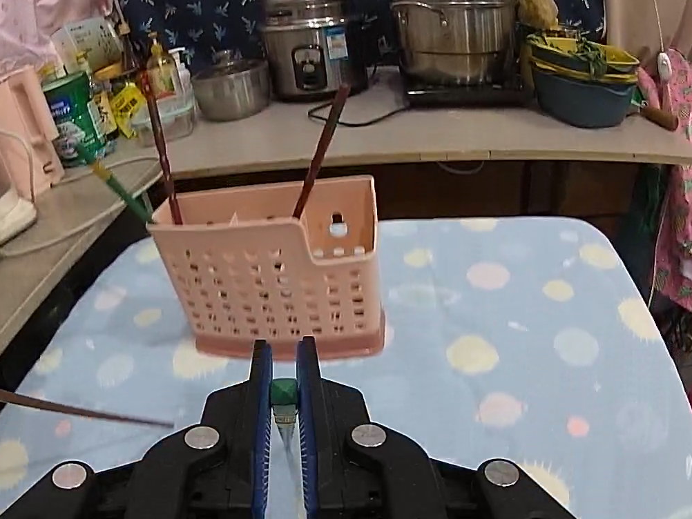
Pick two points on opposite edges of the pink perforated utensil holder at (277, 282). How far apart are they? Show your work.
Real size ≈ 15.0 cm
Opposite edges: (259, 185), (275, 351)
Size in pixels = √((275 − 259)² + (351 − 185)²) = 167 px
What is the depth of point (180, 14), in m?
1.155
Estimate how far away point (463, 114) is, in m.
0.769
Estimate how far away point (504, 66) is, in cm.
75.6
